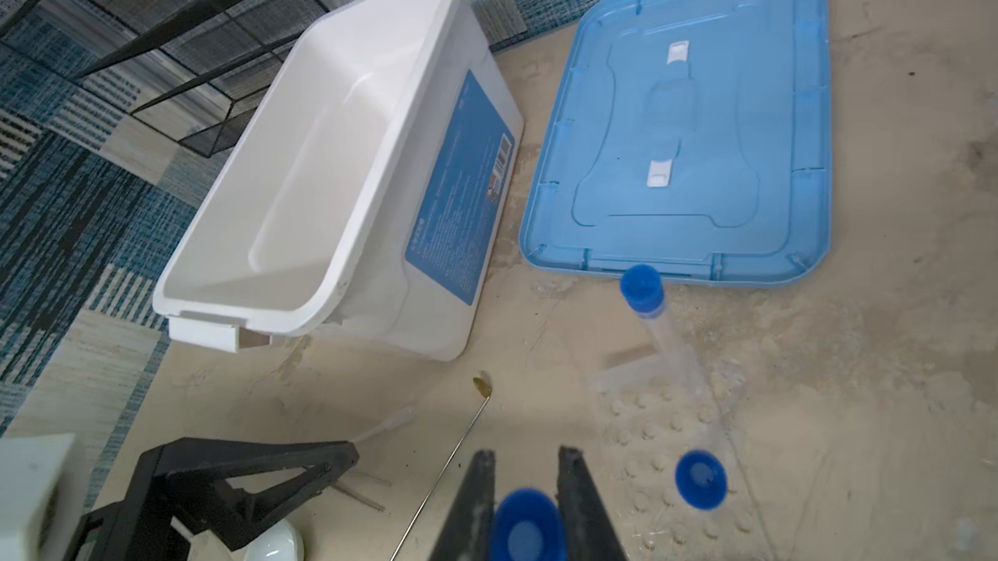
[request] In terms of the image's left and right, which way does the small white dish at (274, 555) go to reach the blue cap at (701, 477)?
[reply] Right
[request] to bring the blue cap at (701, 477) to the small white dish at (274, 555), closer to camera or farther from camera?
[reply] Farther
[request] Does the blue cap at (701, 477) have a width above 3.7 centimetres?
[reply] Nope
